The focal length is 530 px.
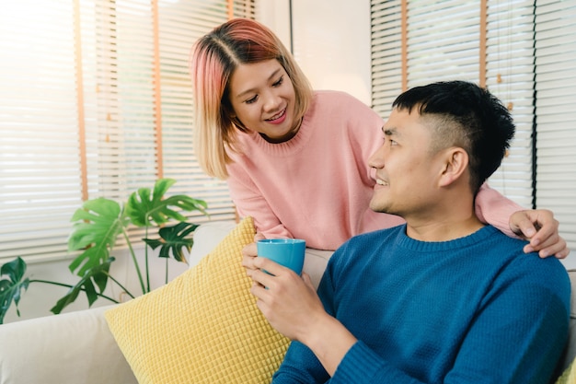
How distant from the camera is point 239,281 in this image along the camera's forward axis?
4.37 ft

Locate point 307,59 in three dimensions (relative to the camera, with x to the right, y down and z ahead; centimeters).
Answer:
(15, -103, 410)

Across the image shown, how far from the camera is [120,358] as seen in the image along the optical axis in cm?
153

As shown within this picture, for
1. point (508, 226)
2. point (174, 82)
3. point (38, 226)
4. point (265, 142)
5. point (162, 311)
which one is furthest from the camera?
point (174, 82)

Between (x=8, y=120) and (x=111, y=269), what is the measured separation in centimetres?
107

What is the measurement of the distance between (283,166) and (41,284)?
84.5 inches

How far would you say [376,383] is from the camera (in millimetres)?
877

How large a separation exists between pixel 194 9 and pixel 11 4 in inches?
49.6

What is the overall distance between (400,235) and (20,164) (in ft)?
8.21

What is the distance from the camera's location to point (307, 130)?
5.27 ft

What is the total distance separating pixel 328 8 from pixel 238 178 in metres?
2.68

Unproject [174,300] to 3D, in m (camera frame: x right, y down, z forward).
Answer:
(-0.30, 0.28, 1.39)

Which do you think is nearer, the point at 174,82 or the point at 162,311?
the point at 162,311

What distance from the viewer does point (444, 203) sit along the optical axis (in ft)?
3.58

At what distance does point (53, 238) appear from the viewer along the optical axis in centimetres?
312

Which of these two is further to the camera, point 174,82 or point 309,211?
point 174,82

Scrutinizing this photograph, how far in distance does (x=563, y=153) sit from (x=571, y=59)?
19.4 inches

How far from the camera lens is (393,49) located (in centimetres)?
377

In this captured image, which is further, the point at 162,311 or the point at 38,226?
the point at 38,226

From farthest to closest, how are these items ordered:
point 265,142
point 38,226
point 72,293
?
point 38,226 > point 72,293 > point 265,142

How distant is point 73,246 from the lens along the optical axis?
9.23ft

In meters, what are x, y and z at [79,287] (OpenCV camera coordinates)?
(-1.03, 0.47, 2.62)

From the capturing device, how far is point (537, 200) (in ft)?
9.55
